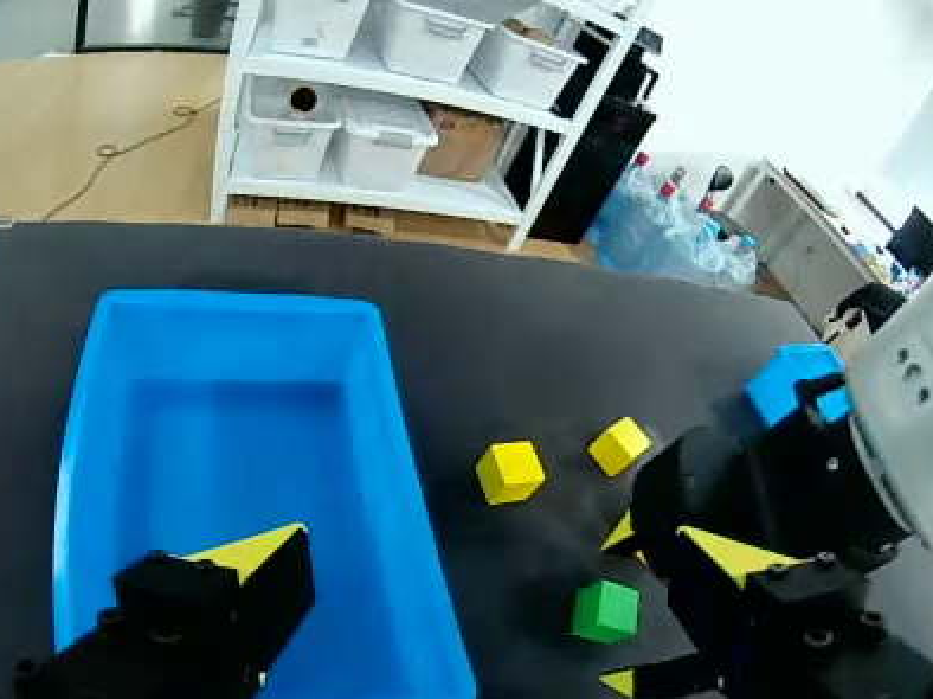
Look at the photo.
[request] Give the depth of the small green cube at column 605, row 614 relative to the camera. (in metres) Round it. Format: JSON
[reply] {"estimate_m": 0.26}
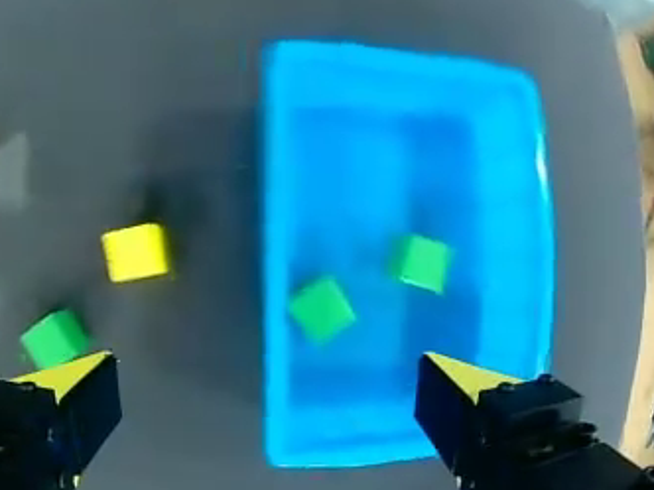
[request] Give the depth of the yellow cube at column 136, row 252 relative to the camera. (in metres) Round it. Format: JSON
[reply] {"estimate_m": 0.23}
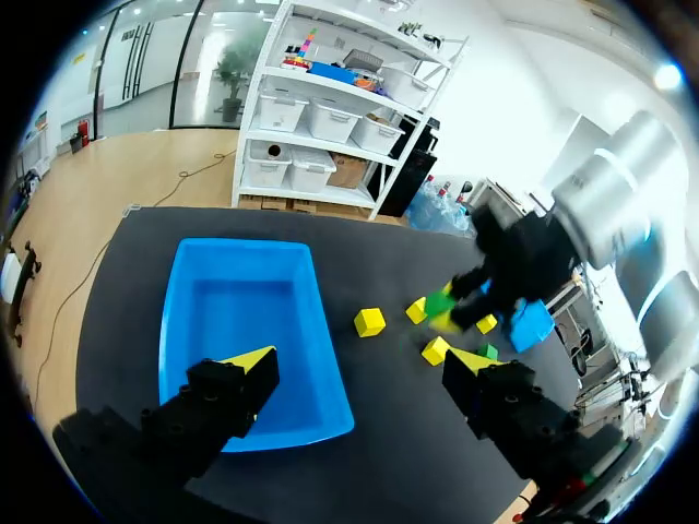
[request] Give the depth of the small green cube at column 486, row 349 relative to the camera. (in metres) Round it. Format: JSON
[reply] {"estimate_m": 0.36}
